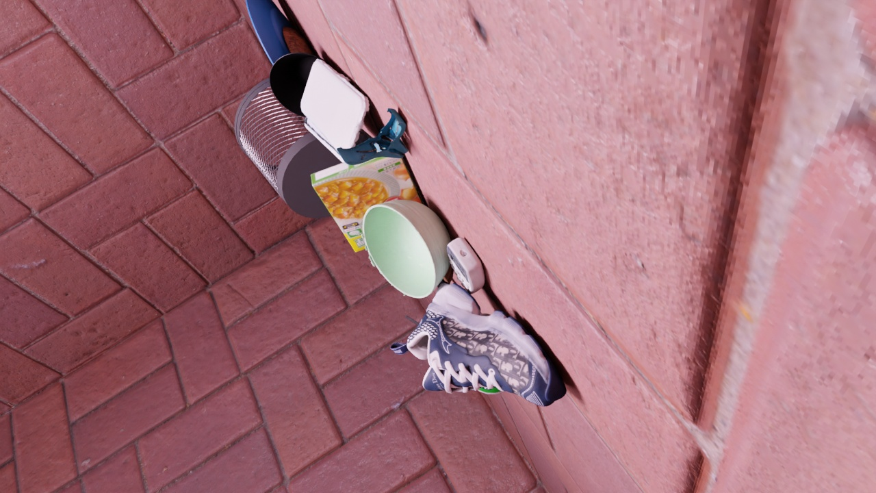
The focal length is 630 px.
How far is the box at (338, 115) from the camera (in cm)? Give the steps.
Opposite edges: (316, 59), (341, 160)
True span parallel to the image plane ≈ 16.2 cm
Apparent span = √((341 − 316)² + (160 − 59)²) = 104 px
Distance = focal length × true span / apparent span = 630 × 16.2 / 104 = 98.1 cm
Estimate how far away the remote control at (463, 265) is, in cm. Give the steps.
Opposite edges: (453, 239), (479, 290)
True span parallel to the image plane ≈ 7.7 cm
Apparent span = √((479 − 453)² + (290 − 239)²) = 57 px
Distance = focal length × true span / apparent span = 630 × 7.7 / 57 = 85.1 cm
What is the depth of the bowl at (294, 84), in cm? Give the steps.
Opposite edges: (308, 54), (292, 112)
True span parallel to the image plane ≈ 10.2 cm
Apparent span = √((308 − 292)² + (112 − 54)²) = 60 px
Distance = focal length × true span / apparent span = 630 × 10.2 / 60 = 107.1 cm
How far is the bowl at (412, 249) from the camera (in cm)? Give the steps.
Opposite edges: (410, 200), (410, 297)
True span parallel to the image plane ≈ 14.1 cm
Apparent span = 297 − 200 = 97 px
Distance = focal length × true span / apparent span = 630 × 14.1 / 97 = 91.6 cm
